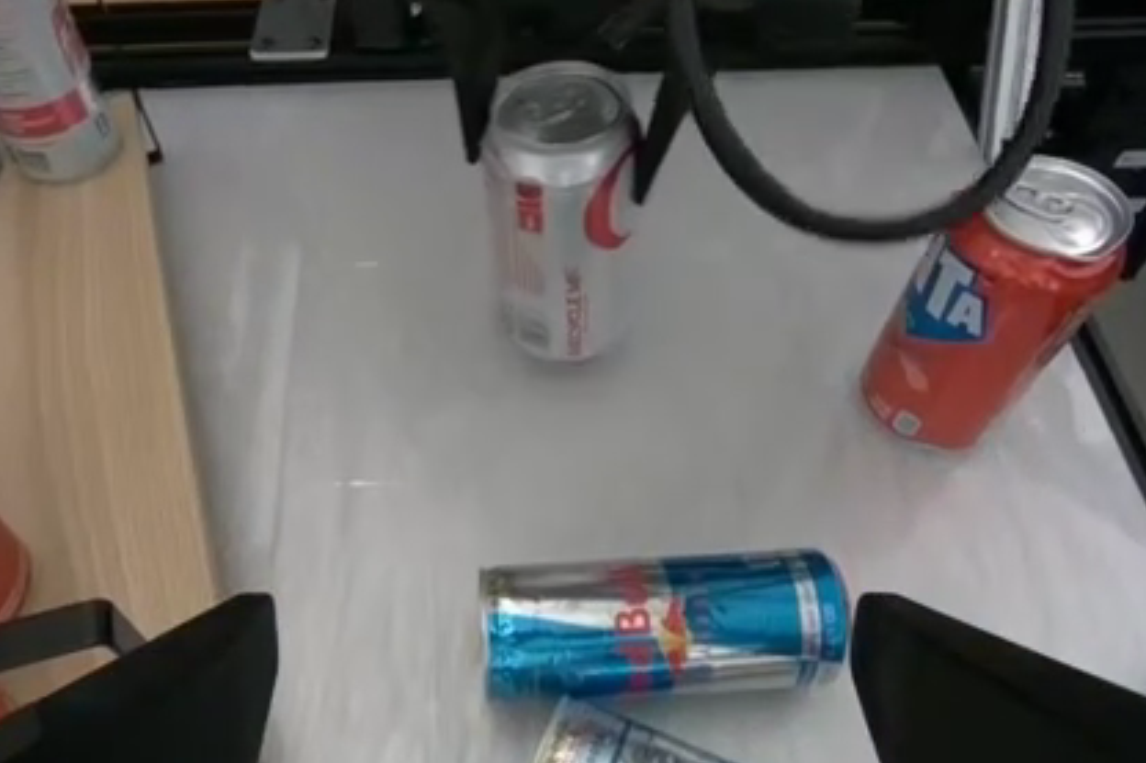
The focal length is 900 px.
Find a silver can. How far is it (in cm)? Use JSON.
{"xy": [560, 139], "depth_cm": 33.5}
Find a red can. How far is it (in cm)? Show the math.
Position in the image: (1012, 276)
Edge pixels: (931, 249), (1057, 352)
Size in the image = √((1057 − 931)² + (352 − 249)²) = 163 px
Physical size ≈ 6.5 cm
Distance from the camera = focal length × physical size ÷ size in the image = 900 × 6.5 ÷ 163 = 35.9 cm
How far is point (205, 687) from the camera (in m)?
0.085
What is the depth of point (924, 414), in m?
0.396
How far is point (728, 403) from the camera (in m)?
0.436
